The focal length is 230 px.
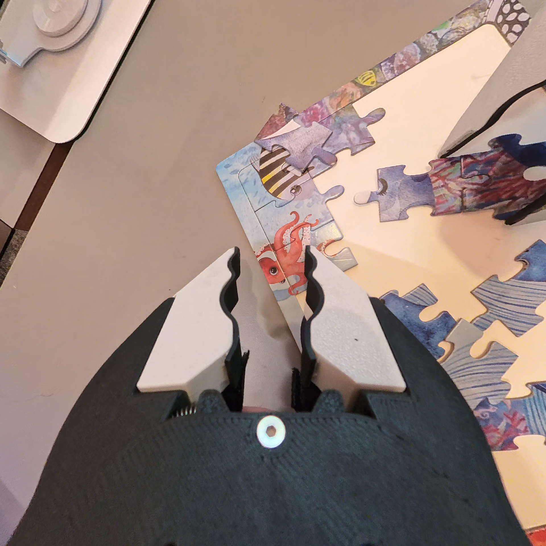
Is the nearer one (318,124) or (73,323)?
(318,124)

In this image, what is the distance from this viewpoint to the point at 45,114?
219 mm

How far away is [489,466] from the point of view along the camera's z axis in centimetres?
4.7

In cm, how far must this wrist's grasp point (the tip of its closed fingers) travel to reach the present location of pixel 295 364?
8.1

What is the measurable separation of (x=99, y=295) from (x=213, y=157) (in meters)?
0.152

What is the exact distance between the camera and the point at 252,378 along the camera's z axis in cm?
16.5

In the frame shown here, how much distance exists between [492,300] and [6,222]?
409mm

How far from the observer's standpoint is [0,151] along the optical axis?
23.4cm

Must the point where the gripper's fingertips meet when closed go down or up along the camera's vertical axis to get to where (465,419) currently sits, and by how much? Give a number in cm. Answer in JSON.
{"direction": "down", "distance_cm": 5.1}

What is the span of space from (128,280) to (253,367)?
0.417 feet

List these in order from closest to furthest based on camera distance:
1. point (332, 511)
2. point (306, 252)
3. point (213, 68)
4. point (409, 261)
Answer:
1. point (332, 511)
2. point (306, 252)
3. point (409, 261)
4. point (213, 68)

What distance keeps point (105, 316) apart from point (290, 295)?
15.9 centimetres

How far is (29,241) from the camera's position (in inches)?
8.58

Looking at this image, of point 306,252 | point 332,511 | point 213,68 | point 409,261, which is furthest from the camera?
point 213,68

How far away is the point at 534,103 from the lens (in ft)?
0.450

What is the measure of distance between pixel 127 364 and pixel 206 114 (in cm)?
19.5

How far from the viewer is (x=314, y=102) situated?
0.167 meters

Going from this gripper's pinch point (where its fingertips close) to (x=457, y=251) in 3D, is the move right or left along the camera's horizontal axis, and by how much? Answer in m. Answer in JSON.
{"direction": "right", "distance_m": 0.114}

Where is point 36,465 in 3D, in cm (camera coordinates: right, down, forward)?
(-20.7, 16.9, 20.1)

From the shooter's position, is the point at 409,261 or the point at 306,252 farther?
the point at 409,261

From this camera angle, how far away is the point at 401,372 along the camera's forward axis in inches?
2.57

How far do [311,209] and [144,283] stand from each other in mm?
146

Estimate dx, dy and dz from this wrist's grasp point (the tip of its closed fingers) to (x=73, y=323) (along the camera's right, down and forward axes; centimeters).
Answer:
(-17.6, 6.0, 5.0)

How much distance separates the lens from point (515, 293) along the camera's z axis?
0.439 ft

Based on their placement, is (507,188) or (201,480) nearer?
(201,480)

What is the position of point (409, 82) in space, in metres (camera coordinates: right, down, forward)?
(0.091, -0.128, 0.153)

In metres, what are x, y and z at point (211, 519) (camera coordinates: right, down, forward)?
(-0.010, 0.041, 0.038)
